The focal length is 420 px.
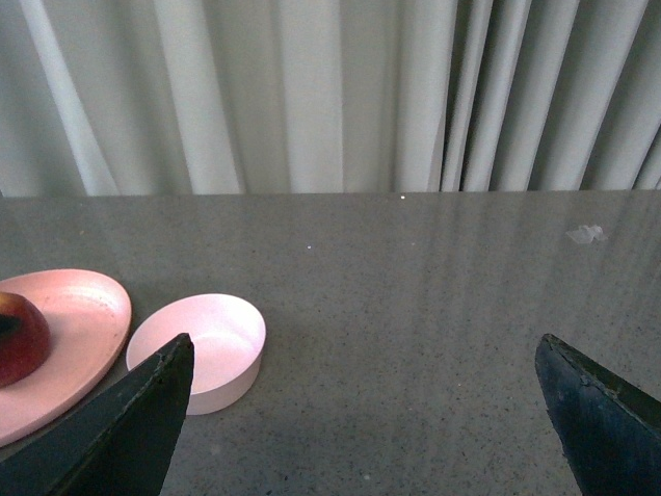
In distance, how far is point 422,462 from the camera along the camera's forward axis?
1.021 feet

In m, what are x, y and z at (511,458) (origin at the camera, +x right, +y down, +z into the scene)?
(0.139, 0.161, 0.313)

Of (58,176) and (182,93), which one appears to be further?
(58,176)

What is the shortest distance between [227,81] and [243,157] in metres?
0.12

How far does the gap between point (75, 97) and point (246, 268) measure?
1.269ft

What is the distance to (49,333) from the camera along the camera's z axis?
0.41 metres

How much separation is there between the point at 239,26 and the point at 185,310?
418mm

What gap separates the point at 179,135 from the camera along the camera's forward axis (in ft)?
2.25

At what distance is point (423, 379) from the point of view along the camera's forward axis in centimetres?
37.8

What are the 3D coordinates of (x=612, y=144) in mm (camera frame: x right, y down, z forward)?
(460, -169, 669)

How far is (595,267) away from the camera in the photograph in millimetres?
525

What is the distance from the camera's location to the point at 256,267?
53.1cm

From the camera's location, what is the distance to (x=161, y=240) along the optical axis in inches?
23.28

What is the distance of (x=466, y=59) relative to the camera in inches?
22.65

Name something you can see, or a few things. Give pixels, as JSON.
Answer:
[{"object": "bowl", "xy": [201, 346]}]

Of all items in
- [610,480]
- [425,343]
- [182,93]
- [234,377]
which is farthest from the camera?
[182,93]

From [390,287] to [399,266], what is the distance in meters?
0.05

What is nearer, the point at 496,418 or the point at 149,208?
the point at 496,418
